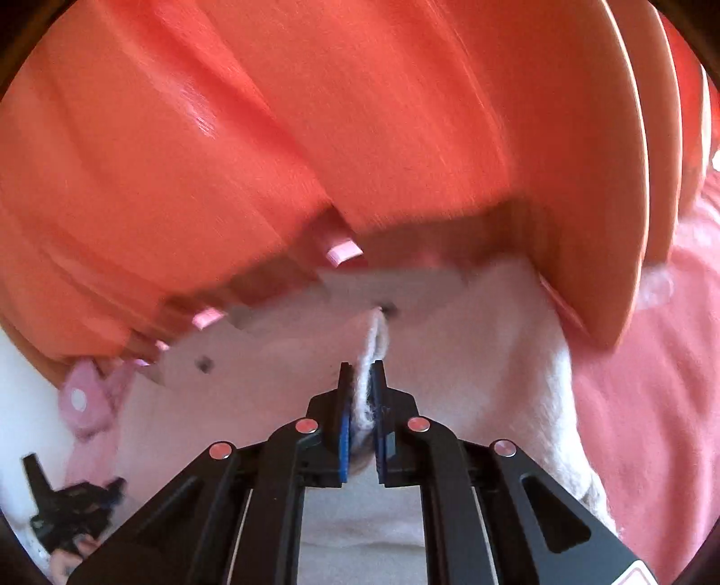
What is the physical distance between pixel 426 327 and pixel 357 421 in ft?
0.353

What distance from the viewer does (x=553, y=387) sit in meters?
0.116

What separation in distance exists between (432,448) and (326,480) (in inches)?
1.18

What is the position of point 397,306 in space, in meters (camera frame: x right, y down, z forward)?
(0.027, 0.000, 0.205)

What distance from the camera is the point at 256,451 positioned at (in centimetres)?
6.9

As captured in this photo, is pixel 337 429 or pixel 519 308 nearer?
pixel 337 429

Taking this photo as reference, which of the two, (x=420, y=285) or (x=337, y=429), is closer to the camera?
(x=337, y=429)

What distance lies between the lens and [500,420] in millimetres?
122

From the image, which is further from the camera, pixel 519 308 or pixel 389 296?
pixel 389 296

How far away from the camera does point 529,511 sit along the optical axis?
3.9cm

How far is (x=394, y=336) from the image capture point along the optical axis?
188mm

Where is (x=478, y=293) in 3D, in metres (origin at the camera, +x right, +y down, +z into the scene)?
(0.080, -0.009, 0.180)

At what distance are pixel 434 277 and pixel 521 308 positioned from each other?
0.234 feet

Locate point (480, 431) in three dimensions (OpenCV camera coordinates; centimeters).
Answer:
(6.1, 6.5, 12.3)

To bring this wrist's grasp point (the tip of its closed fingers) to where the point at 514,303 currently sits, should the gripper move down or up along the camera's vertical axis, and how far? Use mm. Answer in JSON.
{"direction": "up", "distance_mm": 38}

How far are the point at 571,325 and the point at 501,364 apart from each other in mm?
59

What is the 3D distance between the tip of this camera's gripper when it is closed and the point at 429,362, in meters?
0.054

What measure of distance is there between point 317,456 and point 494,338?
12.8 centimetres

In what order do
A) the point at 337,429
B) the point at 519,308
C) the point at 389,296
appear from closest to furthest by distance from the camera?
the point at 337,429
the point at 519,308
the point at 389,296

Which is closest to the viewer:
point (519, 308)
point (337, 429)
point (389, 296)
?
point (337, 429)

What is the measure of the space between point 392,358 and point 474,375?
5.4 centimetres

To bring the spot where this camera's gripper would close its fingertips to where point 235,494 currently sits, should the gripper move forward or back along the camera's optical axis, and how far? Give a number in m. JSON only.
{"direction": "back", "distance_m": 0.073}

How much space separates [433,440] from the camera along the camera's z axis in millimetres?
68

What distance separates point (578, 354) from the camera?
0.424ft

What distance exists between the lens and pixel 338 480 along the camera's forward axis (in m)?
0.064

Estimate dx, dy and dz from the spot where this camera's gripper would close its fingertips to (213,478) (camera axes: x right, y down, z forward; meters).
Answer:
(-0.038, 0.007, -0.076)

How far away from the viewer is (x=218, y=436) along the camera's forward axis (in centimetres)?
19.6
